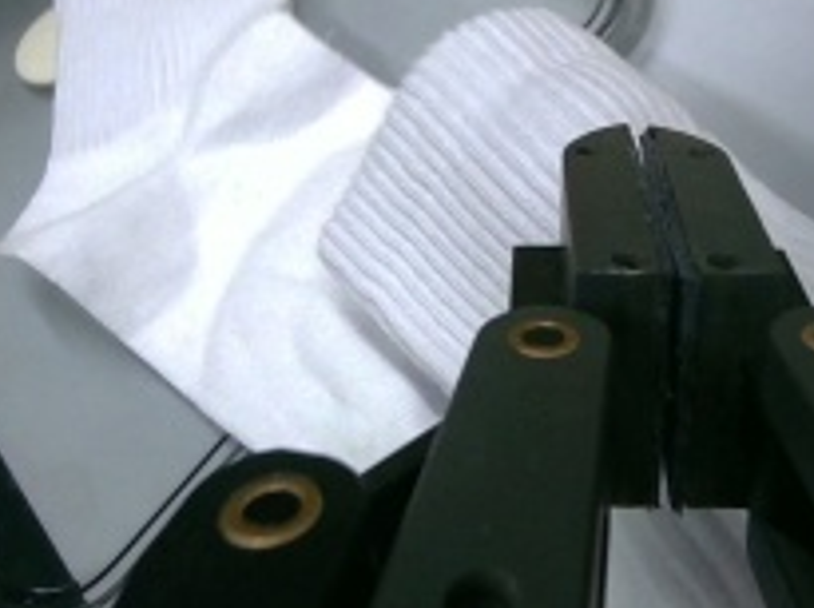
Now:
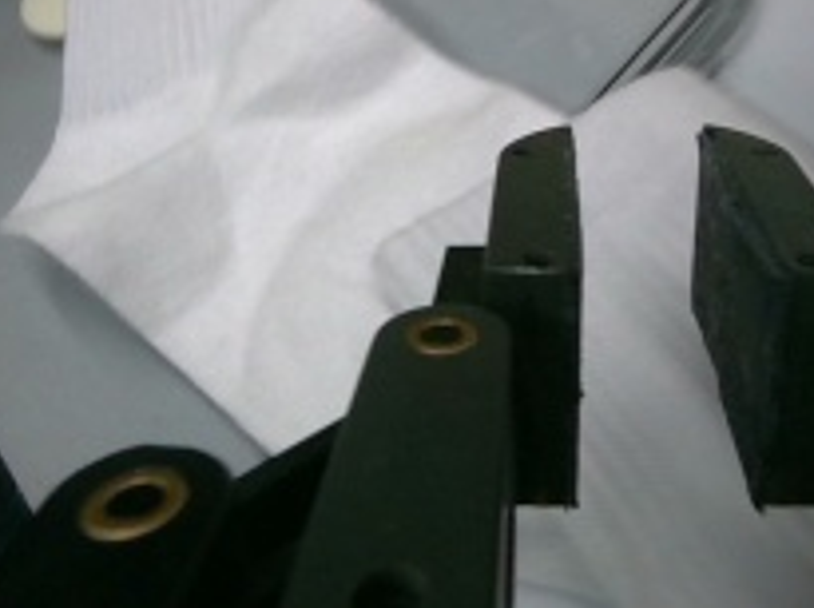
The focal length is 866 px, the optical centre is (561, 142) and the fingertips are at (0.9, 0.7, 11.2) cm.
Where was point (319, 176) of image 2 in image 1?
[272, 192]
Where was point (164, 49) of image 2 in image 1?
[141, 88]
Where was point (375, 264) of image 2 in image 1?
[318, 264]
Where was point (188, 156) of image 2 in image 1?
[158, 181]
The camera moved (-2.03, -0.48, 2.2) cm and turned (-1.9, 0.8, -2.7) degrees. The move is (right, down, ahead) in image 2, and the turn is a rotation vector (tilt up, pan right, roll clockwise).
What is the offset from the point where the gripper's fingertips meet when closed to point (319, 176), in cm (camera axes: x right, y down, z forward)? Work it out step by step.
Same point in image 1: (272, 192)
Lens distortion: small
Without the rotation = (272, 192) rotated by (1.9, -0.8, 2.7) degrees = (257, 149)
Parallax in x = 257 − 319 = -62 px
Pixels from centre = 257 − 561 = -304 px
Depth = (focal length × move right − pixels from centre × move ahead) ÷ parallax = (866 × (-2.03) − (-304) × 2.2) ÷ (-62) = (-1757.98 − (-668.8)) ÷ (-62) = -1089.18 ÷ (-62) = 17.6 cm
Right of the camera = (x − centre x) × depth ÷ focal length = (319 − 561) × 17.6 ÷ 866 = -4.9 cm
Down from the camera = (y − centre y) × depth ÷ focal length = (176 − 142) × 17.6 ÷ 866 = 0.7 cm
From the fingertips = (right, down, depth) − fingertips = (-4.9, 0.7, 17.6) − (0.9, 0.7, 11.2) = (-5.8, 0.0, 6.4) cm
Would the fingertips close on that exact spot? no
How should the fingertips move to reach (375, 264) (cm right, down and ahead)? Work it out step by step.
Same point in image 1: (318, 264)
Lens distortion: small
Without the rotation = (318, 264) rotated by (1.9, -0.8, 2.7) degrees = (301, 223)
Parallax in x = 301 − 375 = -74 px
Pixels from centre = 301 − 561 = -260 px
Depth = (focal length × move right − pixels from centre × move ahead) ÷ parallax = (866 × (-2.03) − (-260) × 2.2) ÷ (-74) = (-1757.98 − (-572)) ÷ (-74) = -1185.98 ÷ (-74) = 16.0 cm
Right of the camera = (x − centre x) × depth ÷ focal length = (375 − 561) × 16.0 ÷ 866 = -3.4 cm
Down from the camera = (y − centre y) × depth ÷ focal length = (264 − 142) × 16.0 ÷ 866 = 2.3 cm
From the fingertips = (right, down, depth) − fingertips = (-3.4, 2.3, 16.0) − (0.9, 0.7, 11.2) = (-4.3, 1.6, 4.8) cm
Would the fingertips close on that exact spot? no
